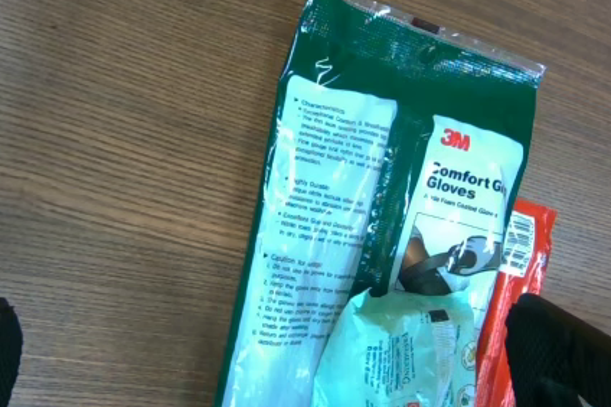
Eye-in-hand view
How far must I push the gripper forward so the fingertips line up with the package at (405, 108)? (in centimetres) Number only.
13.0
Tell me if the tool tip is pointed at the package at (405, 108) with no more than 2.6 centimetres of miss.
no
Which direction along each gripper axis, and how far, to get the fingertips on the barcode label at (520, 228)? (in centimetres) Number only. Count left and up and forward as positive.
[-13.0, -6.5, 12.8]
